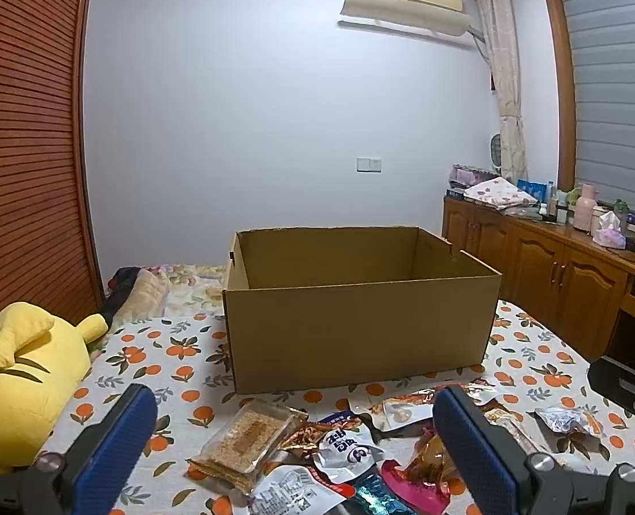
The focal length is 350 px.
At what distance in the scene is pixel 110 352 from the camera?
40.4cm

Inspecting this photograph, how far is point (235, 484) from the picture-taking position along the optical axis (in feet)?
0.73

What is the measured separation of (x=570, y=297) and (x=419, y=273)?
48.35 inches

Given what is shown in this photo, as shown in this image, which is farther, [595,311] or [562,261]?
[562,261]

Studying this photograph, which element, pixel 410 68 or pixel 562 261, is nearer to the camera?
pixel 562 261

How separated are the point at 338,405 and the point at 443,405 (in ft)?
0.85

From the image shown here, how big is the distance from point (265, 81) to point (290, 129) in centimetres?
35.1

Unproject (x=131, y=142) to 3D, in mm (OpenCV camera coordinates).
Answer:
(-1154, -757, 1910)

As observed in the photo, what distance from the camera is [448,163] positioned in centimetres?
235.5

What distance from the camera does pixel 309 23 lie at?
6.243 ft

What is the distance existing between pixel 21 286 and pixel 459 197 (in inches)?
93.17

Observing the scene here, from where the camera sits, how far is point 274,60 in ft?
6.38

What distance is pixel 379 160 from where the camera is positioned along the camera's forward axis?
226.9 cm

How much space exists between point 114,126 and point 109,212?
573 millimetres

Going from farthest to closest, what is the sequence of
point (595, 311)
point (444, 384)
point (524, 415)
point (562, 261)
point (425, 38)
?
point (425, 38) → point (562, 261) → point (595, 311) → point (444, 384) → point (524, 415)

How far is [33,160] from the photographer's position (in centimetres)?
74.5

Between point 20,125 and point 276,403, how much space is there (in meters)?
0.99

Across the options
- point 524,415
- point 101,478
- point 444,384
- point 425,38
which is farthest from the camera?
point 425,38

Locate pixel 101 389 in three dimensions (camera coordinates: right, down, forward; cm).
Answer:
(-24.9, 14.9, 32.8)

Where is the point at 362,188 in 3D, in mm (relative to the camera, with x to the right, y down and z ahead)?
(302, -461, 2306)

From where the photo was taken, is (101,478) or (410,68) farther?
(410,68)

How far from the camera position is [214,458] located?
0.24 metres

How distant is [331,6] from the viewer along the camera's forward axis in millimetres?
1885
